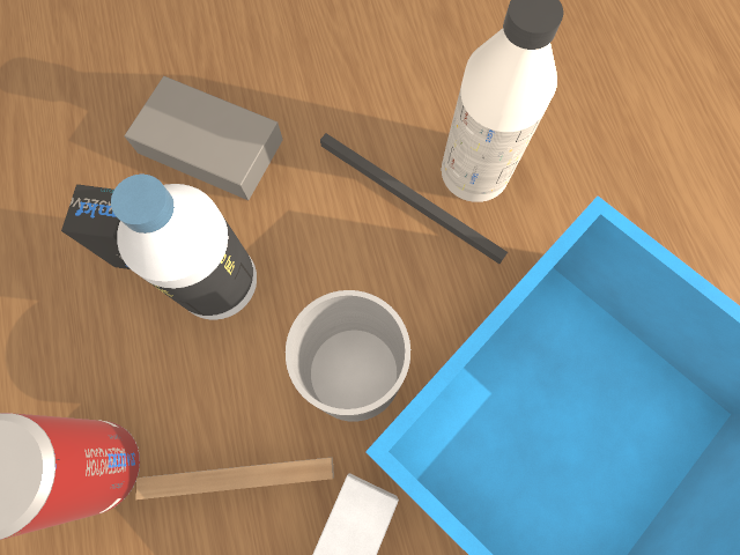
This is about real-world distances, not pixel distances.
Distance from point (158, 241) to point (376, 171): 8.2 inches
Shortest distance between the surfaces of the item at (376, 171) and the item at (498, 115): 0.9 inches
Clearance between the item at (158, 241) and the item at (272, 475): 4.5 inches
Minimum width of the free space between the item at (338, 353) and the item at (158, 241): 2.6 inches
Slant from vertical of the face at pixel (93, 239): 1°
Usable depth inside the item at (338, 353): 4.2 inches
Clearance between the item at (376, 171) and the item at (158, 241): 4.5 inches
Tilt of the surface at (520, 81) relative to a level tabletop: 66°
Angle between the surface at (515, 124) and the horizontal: 90°
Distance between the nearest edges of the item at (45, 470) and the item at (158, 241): 3.8 inches
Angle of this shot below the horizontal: 73°
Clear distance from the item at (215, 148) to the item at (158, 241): 1.6 inches
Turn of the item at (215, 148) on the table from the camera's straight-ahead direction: 65°
